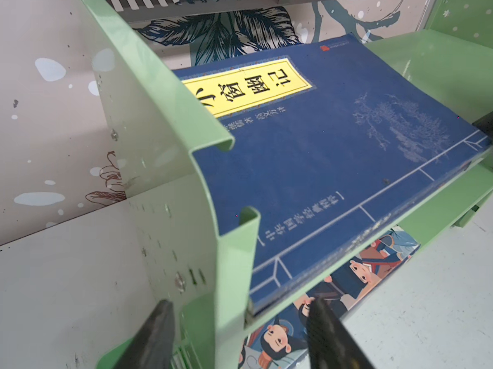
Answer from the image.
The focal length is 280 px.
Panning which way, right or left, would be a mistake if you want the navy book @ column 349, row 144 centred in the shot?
left

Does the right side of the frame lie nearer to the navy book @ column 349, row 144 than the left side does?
yes

